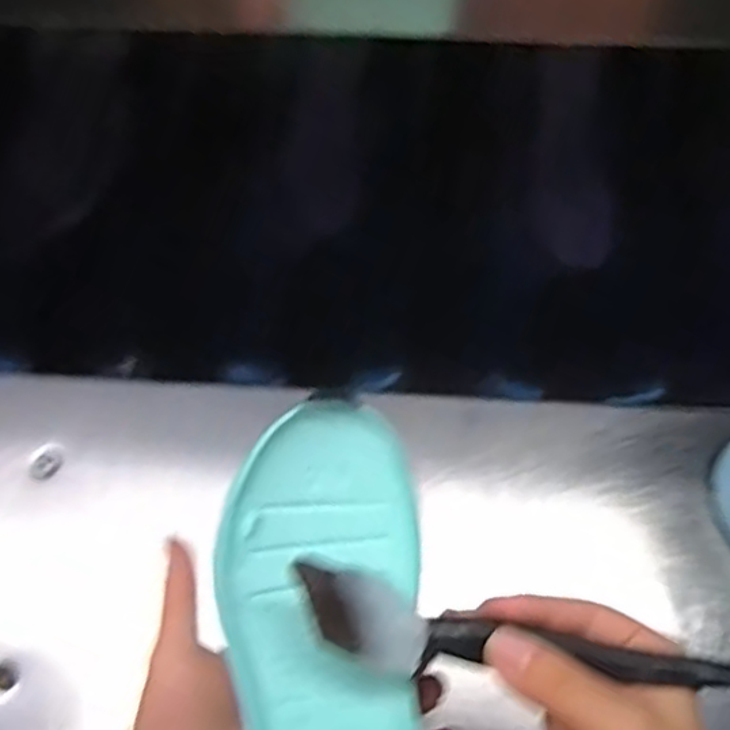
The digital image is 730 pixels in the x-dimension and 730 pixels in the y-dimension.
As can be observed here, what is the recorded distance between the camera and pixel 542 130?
2.193ft

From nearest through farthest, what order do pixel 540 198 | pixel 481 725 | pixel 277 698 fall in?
1. pixel 277 698
2. pixel 481 725
3. pixel 540 198

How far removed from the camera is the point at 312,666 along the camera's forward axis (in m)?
0.333

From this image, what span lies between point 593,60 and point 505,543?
0.366m

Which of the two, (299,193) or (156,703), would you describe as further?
(299,193)

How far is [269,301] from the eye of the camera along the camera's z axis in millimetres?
699

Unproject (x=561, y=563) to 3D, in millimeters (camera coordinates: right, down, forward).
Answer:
(127, 128, 544)

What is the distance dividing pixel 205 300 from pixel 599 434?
0.318 m

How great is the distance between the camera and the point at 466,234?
688mm

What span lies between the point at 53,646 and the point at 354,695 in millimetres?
288

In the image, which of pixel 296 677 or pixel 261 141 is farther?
pixel 261 141

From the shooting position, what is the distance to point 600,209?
2.255 feet

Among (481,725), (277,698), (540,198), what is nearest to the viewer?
(277,698)

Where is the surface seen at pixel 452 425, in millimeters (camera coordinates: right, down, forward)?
(58, 41, 571)

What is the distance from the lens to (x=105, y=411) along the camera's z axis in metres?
0.603

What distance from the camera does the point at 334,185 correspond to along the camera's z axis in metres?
0.693

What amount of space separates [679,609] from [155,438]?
1.181 ft

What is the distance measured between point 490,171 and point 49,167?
328 millimetres

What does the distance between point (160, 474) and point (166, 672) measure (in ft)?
0.865

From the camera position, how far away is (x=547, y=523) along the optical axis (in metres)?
0.552

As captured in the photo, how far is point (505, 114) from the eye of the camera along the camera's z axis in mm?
671

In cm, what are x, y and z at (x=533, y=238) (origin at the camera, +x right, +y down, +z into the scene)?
(13.0, -9.5, 67.8)

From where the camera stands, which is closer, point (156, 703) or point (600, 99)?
point (156, 703)
